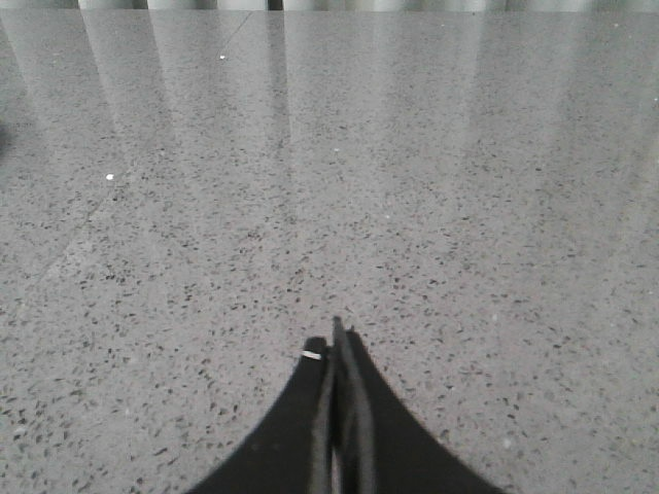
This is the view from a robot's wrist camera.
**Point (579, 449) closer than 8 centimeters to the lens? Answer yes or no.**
no

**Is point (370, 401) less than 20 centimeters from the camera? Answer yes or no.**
yes

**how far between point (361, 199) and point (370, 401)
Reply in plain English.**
That's roughly 18.8 centimeters.

